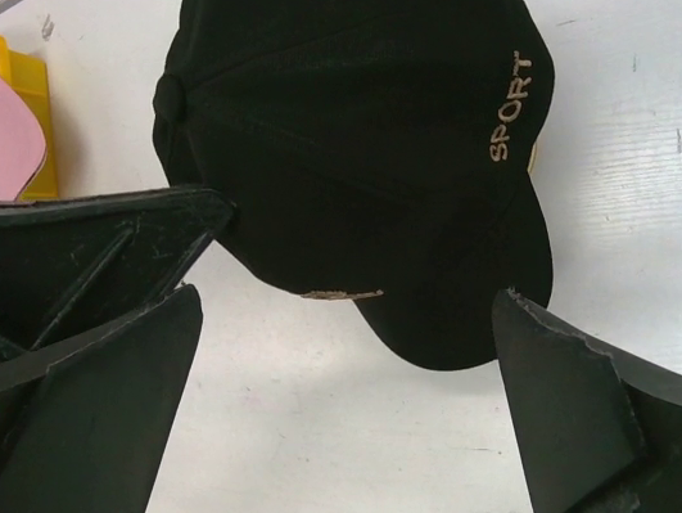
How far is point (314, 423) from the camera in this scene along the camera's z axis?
47.4 centimetres

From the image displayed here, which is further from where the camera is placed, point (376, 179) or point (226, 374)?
point (226, 374)

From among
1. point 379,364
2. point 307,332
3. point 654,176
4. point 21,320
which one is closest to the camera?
point 21,320

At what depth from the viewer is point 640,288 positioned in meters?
0.329

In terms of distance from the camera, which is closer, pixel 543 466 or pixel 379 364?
pixel 543 466

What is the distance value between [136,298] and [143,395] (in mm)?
74

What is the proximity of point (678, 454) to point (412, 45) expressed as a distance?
0.478ft

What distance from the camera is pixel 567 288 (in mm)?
353

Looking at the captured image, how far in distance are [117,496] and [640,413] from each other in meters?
0.100

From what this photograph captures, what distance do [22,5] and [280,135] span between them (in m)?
0.685

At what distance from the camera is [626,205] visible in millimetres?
330

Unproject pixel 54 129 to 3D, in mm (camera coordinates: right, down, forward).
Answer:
(-359, -160, 642)

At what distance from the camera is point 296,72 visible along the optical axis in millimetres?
169

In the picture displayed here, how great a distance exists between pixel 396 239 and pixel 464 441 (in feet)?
0.847

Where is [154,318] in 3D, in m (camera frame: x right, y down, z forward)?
(-0.044, 0.015, 0.122)

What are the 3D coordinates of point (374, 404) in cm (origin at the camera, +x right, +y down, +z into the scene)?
(2.9, 12.8, 44.0)

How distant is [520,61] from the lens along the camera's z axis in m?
0.184

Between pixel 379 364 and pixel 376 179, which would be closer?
pixel 376 179

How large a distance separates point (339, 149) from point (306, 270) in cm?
5.7

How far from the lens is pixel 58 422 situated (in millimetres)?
86

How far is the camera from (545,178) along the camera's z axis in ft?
1.164

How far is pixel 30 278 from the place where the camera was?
0.544 feet

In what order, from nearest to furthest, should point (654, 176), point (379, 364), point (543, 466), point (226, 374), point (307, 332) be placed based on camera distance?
point (543, 466), point (654, 176), point (379, 364), point (307, 332), point (226, 374)
